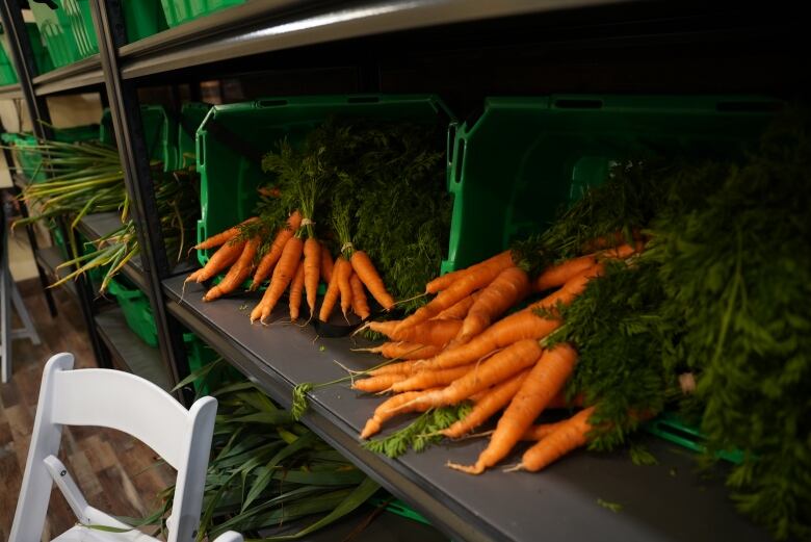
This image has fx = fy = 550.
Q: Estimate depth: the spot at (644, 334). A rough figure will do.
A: It's 20 inches away.
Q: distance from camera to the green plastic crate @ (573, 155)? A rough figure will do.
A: It's about 28 inches away.
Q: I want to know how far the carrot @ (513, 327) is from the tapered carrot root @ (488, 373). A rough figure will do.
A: Straight line: 2 inches.
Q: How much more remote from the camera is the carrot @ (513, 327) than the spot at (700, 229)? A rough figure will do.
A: The carrot @ (513, 327) sits 6 inches further back.
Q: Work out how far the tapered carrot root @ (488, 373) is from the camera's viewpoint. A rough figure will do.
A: Roughly 22 inches from the viewpoint.
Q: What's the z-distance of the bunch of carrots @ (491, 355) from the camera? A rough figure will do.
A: I'd say 23 inches.
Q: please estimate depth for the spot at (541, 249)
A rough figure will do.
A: 26 inches or so.
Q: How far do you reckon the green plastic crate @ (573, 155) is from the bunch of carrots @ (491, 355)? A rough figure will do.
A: My estimate is 12 inches.
